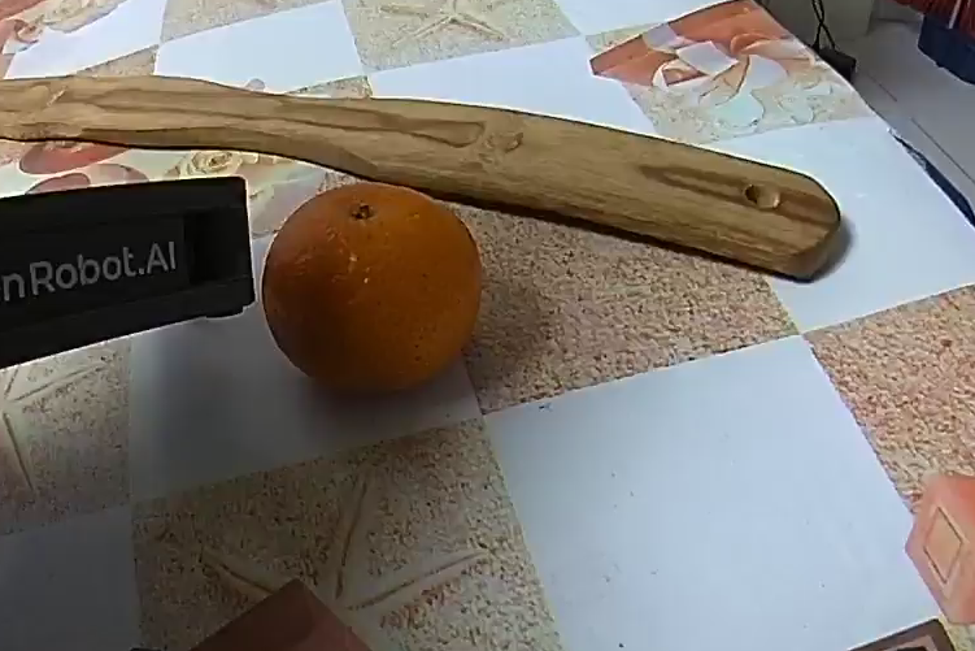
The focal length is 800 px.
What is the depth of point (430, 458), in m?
0.137
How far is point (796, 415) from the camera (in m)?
0.141
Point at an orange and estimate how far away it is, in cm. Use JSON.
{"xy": [374, 269], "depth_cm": 12.5}
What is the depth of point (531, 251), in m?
0.167
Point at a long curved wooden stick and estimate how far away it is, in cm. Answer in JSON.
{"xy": [721, 204], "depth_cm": 16.3}
